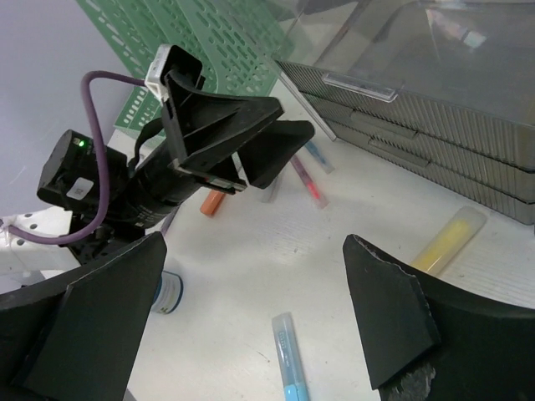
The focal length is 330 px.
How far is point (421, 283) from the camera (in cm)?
8.9
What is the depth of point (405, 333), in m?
0.086
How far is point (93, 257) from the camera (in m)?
0.341
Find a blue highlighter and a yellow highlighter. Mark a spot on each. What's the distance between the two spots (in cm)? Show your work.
Blue highlighter: at (285, 325), depth ≈ 37.0 cm
Yellow highlighter: at (469, 220), depth ≈ 30.4 cm
Difference across the image ≈ 20.8 cm
Depth difference = 37.0 - 30.4 = 6.6 cm
Total distance = √(difference across the image² + depth difference²) = √(20.8² + 6.6²) = 21.8 cm
